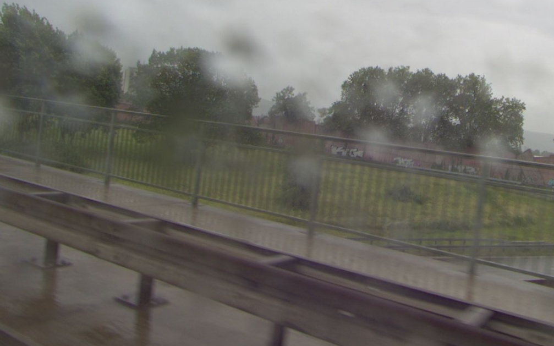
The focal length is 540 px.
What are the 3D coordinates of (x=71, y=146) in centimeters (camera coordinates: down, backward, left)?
(-51, -1120, 387)

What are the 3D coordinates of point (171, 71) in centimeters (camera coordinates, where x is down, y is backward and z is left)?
(-1237, -7116, 1297)

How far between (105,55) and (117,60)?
151 centimetres

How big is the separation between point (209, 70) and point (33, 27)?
769 inches

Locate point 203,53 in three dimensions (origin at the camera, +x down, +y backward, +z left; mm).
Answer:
(-15587, -75152, 9579)

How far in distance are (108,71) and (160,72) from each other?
6221 mm

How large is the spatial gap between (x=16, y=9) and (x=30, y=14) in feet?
13.9

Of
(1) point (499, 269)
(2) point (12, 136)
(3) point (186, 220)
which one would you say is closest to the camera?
(3) point (186, 220)

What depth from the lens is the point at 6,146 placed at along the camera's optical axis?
12.9 metres

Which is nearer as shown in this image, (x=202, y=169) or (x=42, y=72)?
(x=202, y=169)

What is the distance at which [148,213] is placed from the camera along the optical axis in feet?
26.2

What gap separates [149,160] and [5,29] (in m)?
59.9

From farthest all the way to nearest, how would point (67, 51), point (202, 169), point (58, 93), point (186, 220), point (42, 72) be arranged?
point (58, 93) → point (67, 51) → point (42, 72) → point (202, 169) → point (186, 220)

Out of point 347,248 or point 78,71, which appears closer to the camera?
point 347,248

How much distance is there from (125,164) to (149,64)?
216ft

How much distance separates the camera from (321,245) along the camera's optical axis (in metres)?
34.3

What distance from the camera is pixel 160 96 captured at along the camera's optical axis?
2853 inches

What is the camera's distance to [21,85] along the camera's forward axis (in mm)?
63366

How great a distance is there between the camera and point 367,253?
1419 inches

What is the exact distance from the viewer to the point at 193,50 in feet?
248

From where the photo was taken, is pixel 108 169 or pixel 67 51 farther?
pixel 67 51

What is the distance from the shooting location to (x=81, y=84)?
225ft

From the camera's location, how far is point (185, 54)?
2945 inches
